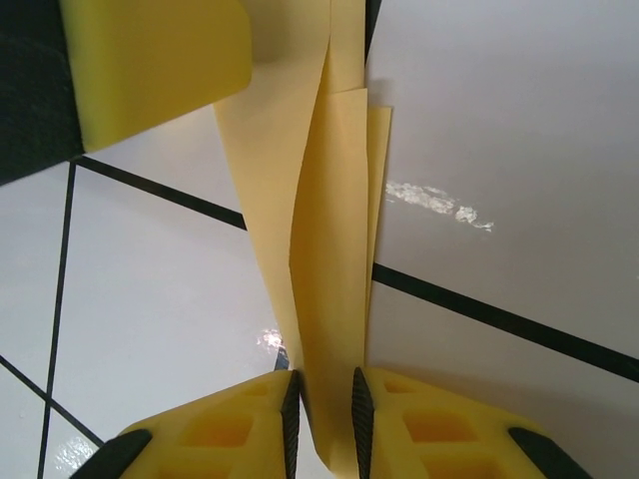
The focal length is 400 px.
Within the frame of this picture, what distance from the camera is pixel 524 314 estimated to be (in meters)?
0.077

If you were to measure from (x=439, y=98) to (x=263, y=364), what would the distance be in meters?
0.080

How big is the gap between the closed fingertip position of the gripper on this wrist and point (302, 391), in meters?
0.009

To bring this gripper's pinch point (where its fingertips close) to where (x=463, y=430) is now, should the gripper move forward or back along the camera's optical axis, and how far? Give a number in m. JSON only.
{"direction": "back", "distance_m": 0.026}

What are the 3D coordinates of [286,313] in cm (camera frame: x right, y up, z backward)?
(-0.8, -1.7, -9.8)

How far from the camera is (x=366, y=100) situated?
85 mm

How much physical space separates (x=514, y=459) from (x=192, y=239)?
95 millimetres

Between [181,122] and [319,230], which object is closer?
[319,230]

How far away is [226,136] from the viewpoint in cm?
10.1

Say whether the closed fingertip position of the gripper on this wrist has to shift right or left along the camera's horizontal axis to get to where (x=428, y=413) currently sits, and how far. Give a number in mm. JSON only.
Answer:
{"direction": "right", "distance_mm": 17}

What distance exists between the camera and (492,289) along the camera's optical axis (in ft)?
0.260

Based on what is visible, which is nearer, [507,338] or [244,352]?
[507,338]

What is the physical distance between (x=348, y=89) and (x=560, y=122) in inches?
1.66

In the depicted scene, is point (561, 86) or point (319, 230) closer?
point (561, 86)

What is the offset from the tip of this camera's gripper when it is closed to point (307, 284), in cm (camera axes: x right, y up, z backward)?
(-0.5, 2.5, -0.1)

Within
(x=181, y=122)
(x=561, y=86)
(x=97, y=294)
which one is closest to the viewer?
(x=561, y=86)

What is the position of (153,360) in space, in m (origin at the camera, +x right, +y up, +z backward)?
(-0.055, -0.038, -0.129)

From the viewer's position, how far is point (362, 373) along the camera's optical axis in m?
0.086

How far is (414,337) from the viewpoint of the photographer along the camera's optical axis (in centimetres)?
8.8

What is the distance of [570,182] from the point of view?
0.234ft

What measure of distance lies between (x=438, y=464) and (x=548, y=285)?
0.131 feet

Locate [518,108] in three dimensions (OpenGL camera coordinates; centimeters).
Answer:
(3.8, 2.6, -7.4)

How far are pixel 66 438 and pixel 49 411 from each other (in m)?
0.014

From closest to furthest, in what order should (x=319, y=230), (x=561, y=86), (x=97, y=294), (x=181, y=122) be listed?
(x=561, y=86) < (x=319, y=230) < (x=181, y=122) < (x=97, y=294)

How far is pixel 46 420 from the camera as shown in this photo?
0.539ft

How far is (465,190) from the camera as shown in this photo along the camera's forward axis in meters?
0.080

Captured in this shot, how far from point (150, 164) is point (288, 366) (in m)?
0.074
